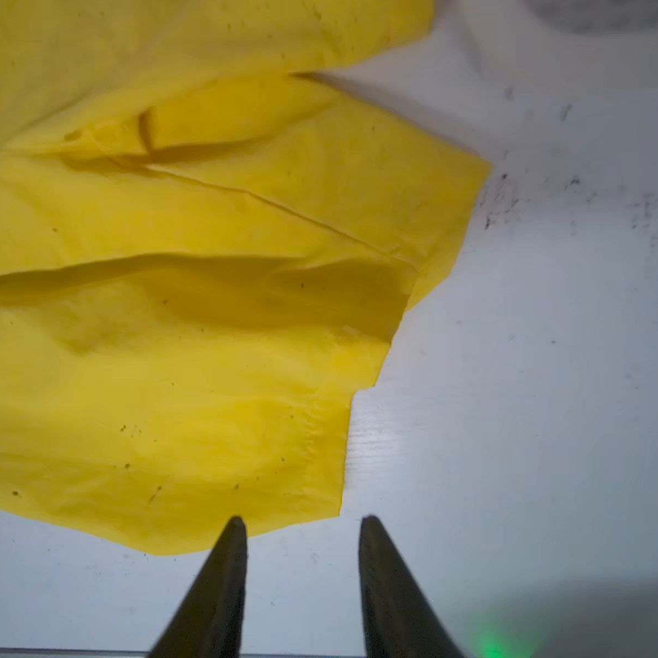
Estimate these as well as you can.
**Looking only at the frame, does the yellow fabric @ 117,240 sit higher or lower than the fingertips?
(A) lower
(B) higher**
(B)

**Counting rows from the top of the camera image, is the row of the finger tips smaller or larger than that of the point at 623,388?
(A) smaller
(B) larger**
(B)

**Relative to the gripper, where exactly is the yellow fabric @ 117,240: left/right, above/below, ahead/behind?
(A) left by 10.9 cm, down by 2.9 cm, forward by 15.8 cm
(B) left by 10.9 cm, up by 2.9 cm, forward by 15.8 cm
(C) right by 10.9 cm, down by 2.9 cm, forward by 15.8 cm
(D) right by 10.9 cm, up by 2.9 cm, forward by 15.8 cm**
(B)

